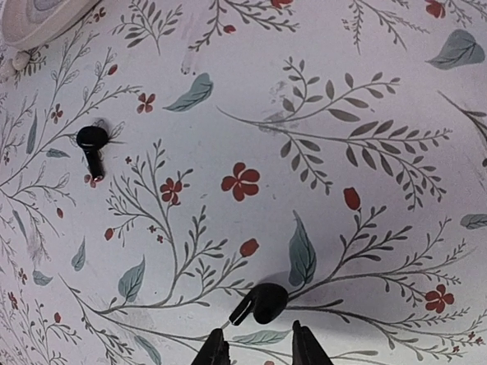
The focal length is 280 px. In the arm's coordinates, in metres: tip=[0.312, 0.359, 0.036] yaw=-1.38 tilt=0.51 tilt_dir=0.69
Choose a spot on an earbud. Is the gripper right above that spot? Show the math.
Earbud: at (266, 300)
Spot straight below the gripper: (269, 321)
Offset right in the picture ≈ -0.001 m
Offset up in the picture ≈ 0.008 m
Picture right, in the arm's axes = (cos(yaw), sin(yaw)) = (cos(-1.38), sin(-1.38)) = (0.190, -0.982)
Picture up, in the arm's axes = (-sin(yaw), cos(yaw)) = (0.982, 0.190)
Move = offset right × picture right + offset up × picture up = -0.001 × (0.190, -0.982) + 0.008 × (0.982, 0.190) = (0.008, 0.003) m
Goal = tip + move = (0.312, 0.359) + (0.008, 0.003) = (0.320, 0.362) m
Distance to move = √(0.008² + 0.003²) = 0.009 m
Lined up (within 0.02 m)? 0.009 < 0.02, so yes
